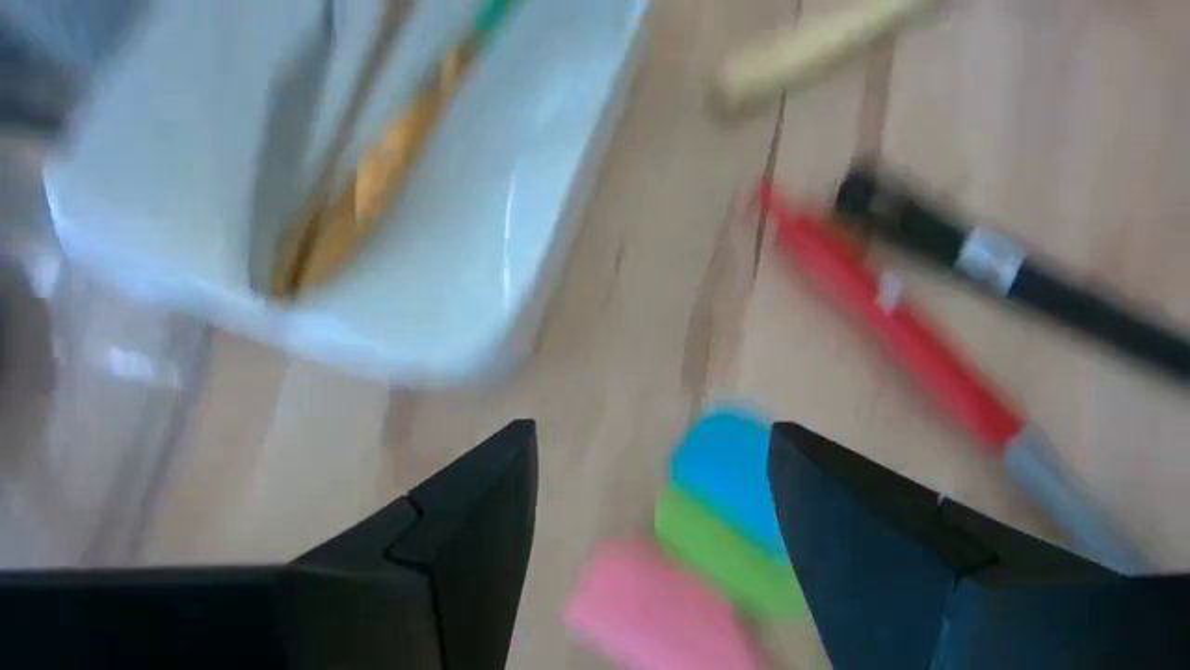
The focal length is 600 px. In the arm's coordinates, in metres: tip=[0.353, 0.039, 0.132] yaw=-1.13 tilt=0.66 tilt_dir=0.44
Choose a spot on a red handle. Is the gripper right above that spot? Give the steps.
Red handle: at (824, 254)
Where the gripper would land: (630, 490)
Offset right in the picture ≈ 0.075 m
Offset up in the picture ≈ 0.087 m
Picture right, in the arm's axes = (cos(yaw), sin(yaw)) = (cos(-1.13), sin(-1.13)) = (0.427, -0.904)
Picture up, in the arm's axes = (-sin(yaw), cos(yaw)) = (0.904, 0.427)
Move = offset right × picture right + offset up × picture up = 0.075 × (0.427, -0.904) + 0.087 × (0.904, 0.427) = (0.111, -0.031) m
New position = tip + move = (0.353, 0.039) + (0.111, -0.031) = (0.464, 0.008) m
Length of the move = √(0.111² + (-0.031)²) = 0.115 m
Lined up (within 0.02 m)? 0.115 ≥ 0.02, so no
